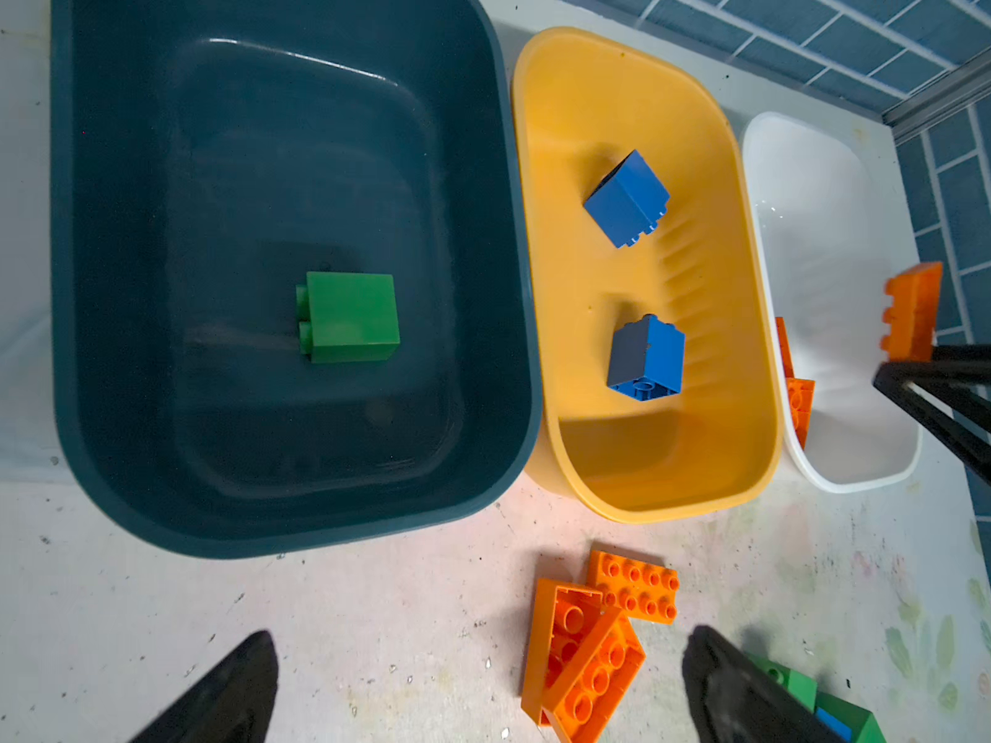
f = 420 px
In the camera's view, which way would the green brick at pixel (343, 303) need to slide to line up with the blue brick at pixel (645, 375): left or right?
Right
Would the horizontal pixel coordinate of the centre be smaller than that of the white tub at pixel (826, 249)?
Yes
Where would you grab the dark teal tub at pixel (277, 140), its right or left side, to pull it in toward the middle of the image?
Right
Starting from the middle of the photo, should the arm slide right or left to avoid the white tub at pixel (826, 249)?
Left
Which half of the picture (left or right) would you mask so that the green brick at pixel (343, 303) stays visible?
Right
